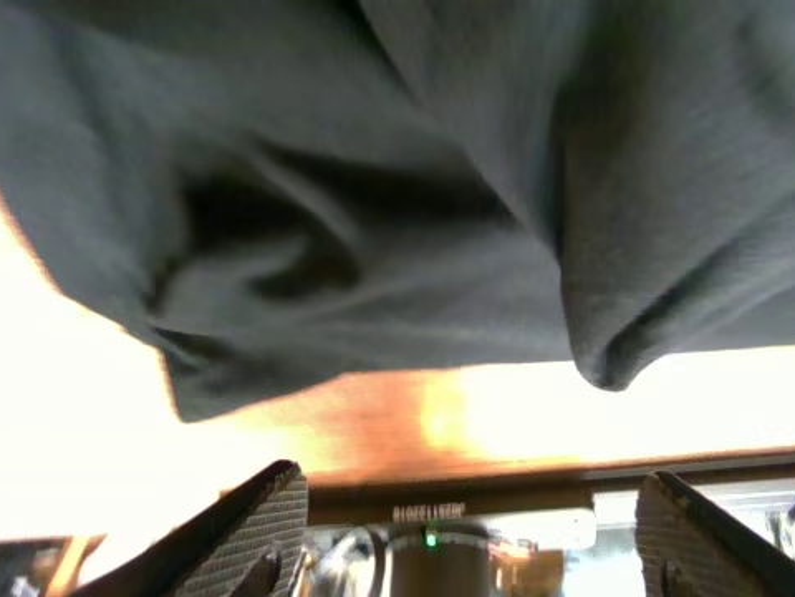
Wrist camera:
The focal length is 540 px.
- How far should I advance the hand so its fingertips are level with the rumpled black cloth at pixel 491,183 in metres? Format: JSON
- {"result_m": 0.092}
- From what the wrist cam shows, up or down to be dead-on the rumpled black cloth at pixel 491,183? Format: JSON
- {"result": "up"}
- Give the lateral move that would center the gripper on the rumpled black cloth at pixel 491,183. Use metres. Format: JSON Use signs: + is right.
- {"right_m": 0.005}
